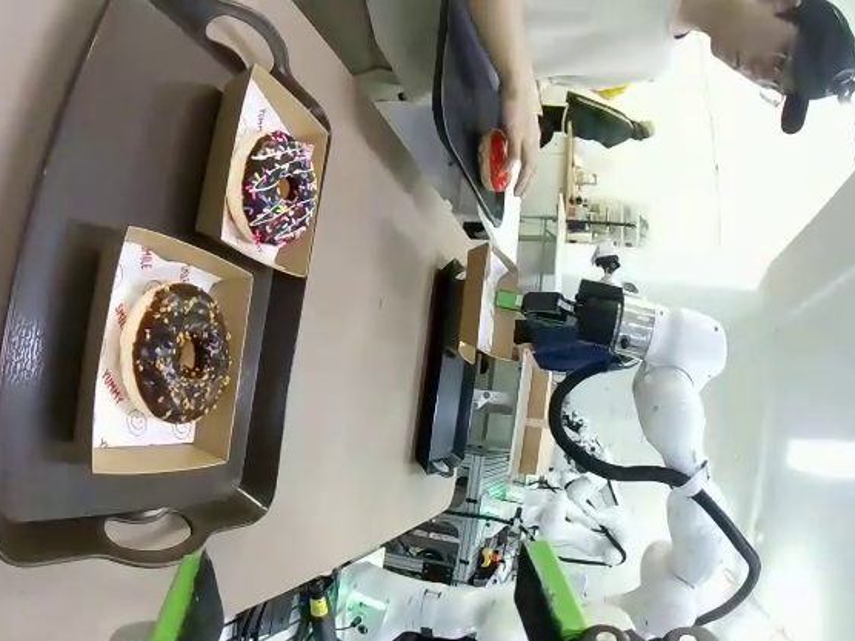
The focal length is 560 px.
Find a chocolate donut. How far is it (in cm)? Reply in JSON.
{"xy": [172, 337], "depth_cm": 33.1}
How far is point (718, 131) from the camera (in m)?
3.898
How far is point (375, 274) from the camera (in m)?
0.740
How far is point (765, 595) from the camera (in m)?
2.673
